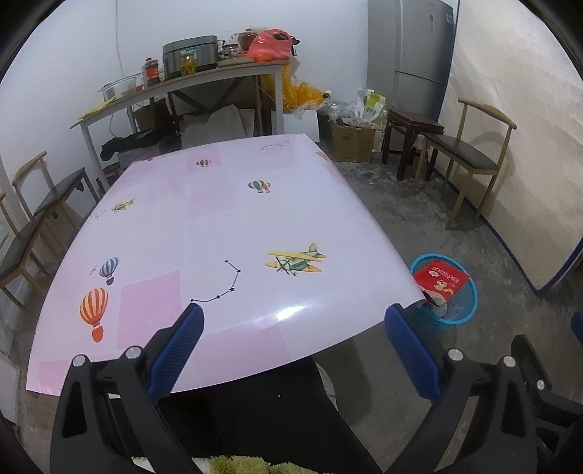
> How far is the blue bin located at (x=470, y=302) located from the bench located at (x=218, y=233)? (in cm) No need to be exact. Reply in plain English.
I'd say 68cm.
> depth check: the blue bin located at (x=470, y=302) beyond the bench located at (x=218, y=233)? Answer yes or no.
yes
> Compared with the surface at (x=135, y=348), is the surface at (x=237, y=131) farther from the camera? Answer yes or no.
yes
